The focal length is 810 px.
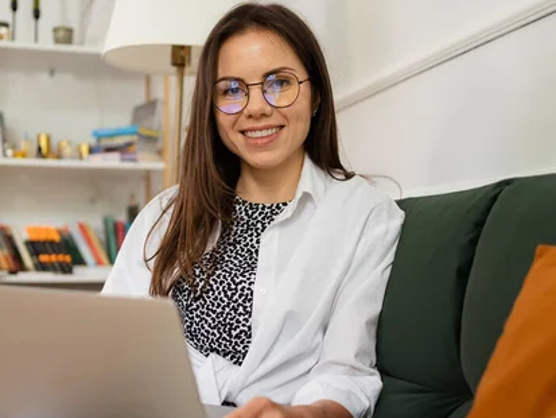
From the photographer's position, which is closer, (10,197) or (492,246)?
(492,246)

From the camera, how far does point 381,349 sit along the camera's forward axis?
1.29 metres

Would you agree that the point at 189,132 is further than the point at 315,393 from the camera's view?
Yes

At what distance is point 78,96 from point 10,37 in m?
0.41

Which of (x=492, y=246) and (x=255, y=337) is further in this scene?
(x=255, y=337)

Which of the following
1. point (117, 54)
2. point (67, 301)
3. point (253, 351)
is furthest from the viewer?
point (117, 54)

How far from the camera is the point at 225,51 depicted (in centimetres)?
152

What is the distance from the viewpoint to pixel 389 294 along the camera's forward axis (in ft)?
4.26

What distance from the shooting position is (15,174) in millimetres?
3504

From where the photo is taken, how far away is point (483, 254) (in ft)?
3.46

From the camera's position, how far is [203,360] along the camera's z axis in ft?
4.52

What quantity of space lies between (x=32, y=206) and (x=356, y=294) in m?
2.53

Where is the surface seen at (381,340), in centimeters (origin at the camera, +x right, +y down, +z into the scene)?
(16, 21, 130)

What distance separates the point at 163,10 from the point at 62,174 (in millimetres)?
1628

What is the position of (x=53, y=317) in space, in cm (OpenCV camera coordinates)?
(-25, 12, 90)

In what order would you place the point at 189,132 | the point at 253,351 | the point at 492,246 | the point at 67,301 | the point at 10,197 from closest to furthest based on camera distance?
the point at 67,301, the point at 492,246, the point at 253,351, the point at 189,132, the point at 10,197

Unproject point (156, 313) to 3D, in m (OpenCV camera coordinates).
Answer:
(-0.12, 0.11, 0.83)

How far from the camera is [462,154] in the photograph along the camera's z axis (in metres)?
1.62

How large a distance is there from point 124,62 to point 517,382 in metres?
2.04

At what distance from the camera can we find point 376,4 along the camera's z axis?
2.03 m

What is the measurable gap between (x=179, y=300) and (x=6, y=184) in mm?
2295

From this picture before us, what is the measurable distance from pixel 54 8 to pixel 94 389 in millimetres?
2974

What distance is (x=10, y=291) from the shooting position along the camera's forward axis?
921 mm
